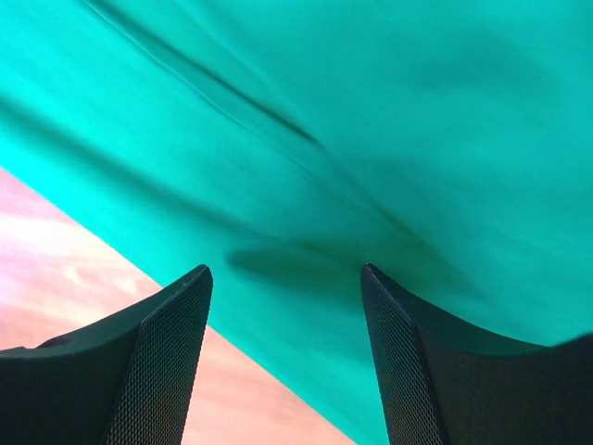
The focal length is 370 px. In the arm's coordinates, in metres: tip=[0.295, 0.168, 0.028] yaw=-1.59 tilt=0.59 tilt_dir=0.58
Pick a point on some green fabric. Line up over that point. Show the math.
Green fabric: at (281, 144)
Spot straight below the gripper: (297, 255)
Gap right in the image ≈ -0.005 m
Gap up in the image ≈ 0.049 m
Image right, in the arm's axes = (cos(yaw), sin(yaw)) = (cos(-1.59), sin(-1.59)) = (-0.019, -1.000)
Image up, in the arm's axes = (-sin(yaw), cos(yaw)) = (1.000, -0.019)
Move = gap right × image right + gap up × image up = -0.005 × (-0.019, -1.000) + 0.049 × (1.000, -0.019) = (0.049, 0.004) m
New position = tip + move = (0.295, 0.168) + (0.049, 0.004) = (0.344, 0.172) m
Length of the move = √(0.049² + 0.004²) = 0.049 m
Lined up before moving (within 0.02 m)? 0.049 ≥ 0.02, so no
